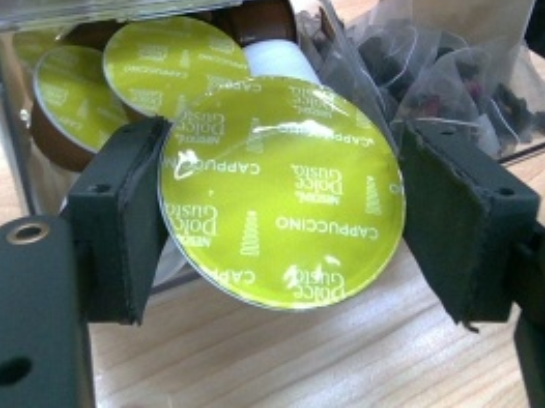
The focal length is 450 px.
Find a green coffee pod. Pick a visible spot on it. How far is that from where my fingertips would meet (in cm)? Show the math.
Where the fingertips would meet: at (274, 140), depth ≈ 10.8 cm
Green coffee pod: at (280, 193), depth ≈ 9.0 cm
Ahead = object depth - fingertip depth = 9.0 - 10.8 = -1.8 cm
Right of the fingertips ≈ 0.0 cm
Down from the fingertips ≈ 1.1 cm
Straight-line distance = √(ahead² + right² + down²) = √((-1.8)² + 0.0² + 1.1²) = 2.1 cm
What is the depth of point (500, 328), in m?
0.22
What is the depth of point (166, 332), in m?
0.20
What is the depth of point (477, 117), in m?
0.21
